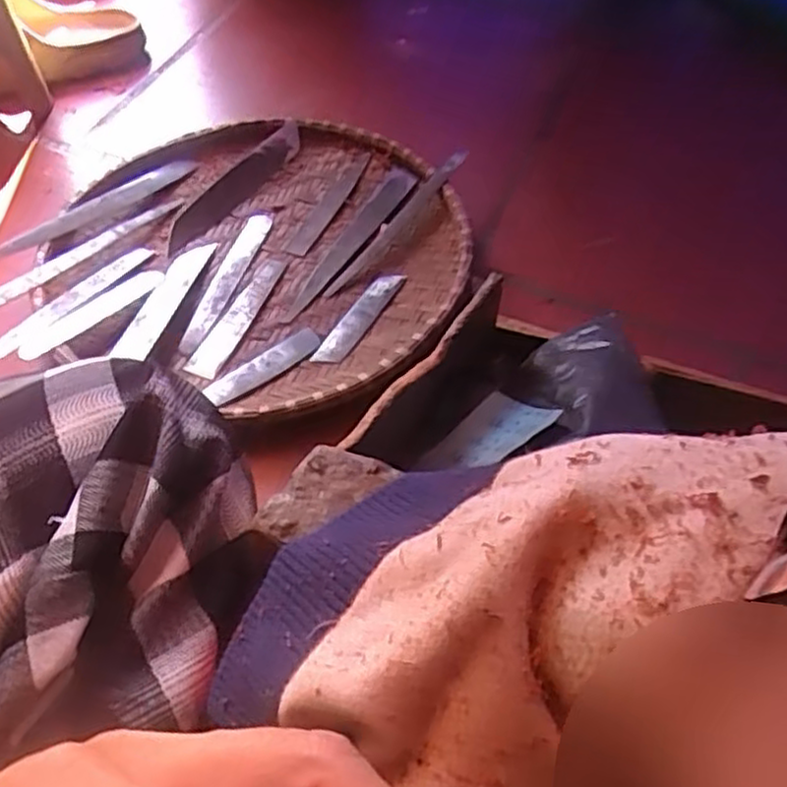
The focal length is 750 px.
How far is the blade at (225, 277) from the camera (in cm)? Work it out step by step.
Edges: (263, 215), (183, 357)
True size ≈ 13.1 cm
Size in pixels = √((263 − 183)² + (357 − 215)²) = 163 px
Depth = focal length × true size / size in pixels = 750 × 13.1 / 163 = 60.3 cm
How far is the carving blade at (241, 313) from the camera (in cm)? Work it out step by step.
Edges: (283, 261), (195, 378)
True size ≈ 11.3 cm
Size in pixels = √((283 − 195)² + (378 − 261)²) = 146 px
Depth = focal length × true size / size in pixels = 750 × 11.3 / 146 = 58.0 cm
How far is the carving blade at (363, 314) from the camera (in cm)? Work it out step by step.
Edges: (396, 274), (324, 364)
True size ≈ 8.7 cm
Size in pixels = √((396 − 324)² + (364 − 274)²) = 115 px
Depth = focal length × true size / size in pixels = 750 × 8.7 / 115 = 56.7 cm
